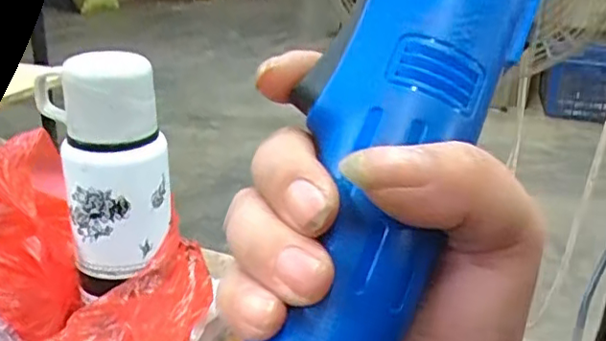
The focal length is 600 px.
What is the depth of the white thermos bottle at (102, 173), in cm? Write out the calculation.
Endpoints: (83, 53), (137, 273)
Physical span ≈ 16.8 cm
Apparent span = √((137 − 83)² + (273 − 53)²) = 227 px
Depth = focal length × physical span / apparent span = 600 × 16.8 / 227 = 44.4 cm
